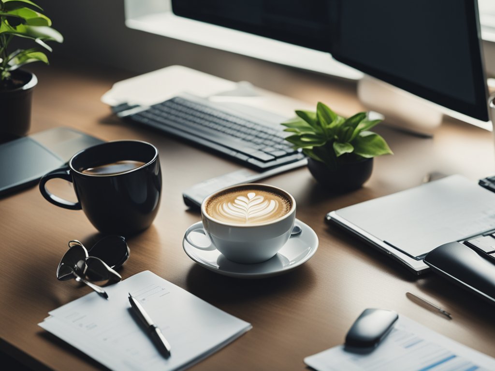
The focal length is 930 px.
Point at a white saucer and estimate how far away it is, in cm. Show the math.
Pixel: (260, 269)
Opposite edges: (192, 259), (315, 251)
Size in pixels = √((315 − 192)² + (259 − 251)²) = 123 px
Real size ≈ 14.1 cm
Distance = focal length × real size ÷ size in pixels = 930 × 14.1 ÷ 123 = 106.6 cm
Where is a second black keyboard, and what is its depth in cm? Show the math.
Pixel: (221, 132)
Opposite edges: (127, 116), (302, 158)
Size in pixels = √((302 − 127)² + (158 − 116)²) = 180 px
Real size ≈ 27.4 cm
Distance = focal length × real size ÷ size in pixels = 930 × 27.4 ÷ 180 = 141.6 cm
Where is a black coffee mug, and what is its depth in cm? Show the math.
Pixel: (113, 190)
Opposite edges: (40, 182), (161, 188)
Size in pixels = √((161 − 40)² + (188 − 182)²) = 121 px
Real size ≈ 14.5 cm
Distance = focal length × real size ÷ size in pixels = 930 × 14.5 ÷ 121 = 111.4 cm
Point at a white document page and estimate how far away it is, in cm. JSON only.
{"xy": [433, 214], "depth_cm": 116.3}
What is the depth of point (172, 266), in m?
1.08
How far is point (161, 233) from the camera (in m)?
1.15
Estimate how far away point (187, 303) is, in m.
1.01
